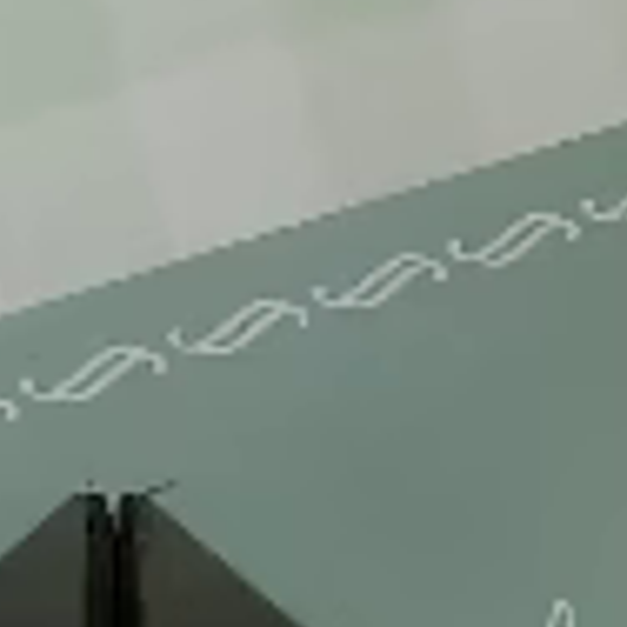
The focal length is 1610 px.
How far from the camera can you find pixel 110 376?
35.2 cm

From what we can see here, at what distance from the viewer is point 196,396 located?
0.36 m

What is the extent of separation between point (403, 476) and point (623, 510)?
0.192ft

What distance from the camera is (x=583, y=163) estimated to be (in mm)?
388

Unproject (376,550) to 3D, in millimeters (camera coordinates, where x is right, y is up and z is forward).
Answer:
(15, -55, 378)

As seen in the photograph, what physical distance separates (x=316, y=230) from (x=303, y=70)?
3.6 cm

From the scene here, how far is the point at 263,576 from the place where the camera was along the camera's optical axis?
0.37 metres

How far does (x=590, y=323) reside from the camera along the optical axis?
1.286ft

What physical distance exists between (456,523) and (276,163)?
3.78 inches

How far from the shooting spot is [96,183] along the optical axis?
34.7cm

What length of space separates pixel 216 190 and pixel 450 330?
6.6 cm

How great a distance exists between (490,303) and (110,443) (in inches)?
3.78

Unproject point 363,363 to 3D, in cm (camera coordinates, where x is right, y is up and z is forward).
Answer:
(1.1, -1.2, 37.3)

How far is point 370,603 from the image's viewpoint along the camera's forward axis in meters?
0.38

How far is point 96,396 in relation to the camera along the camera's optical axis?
35.1 centimetres

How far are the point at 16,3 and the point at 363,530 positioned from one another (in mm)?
144

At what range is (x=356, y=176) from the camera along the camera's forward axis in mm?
368

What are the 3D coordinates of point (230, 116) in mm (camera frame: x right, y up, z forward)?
(-18, 44, 356)
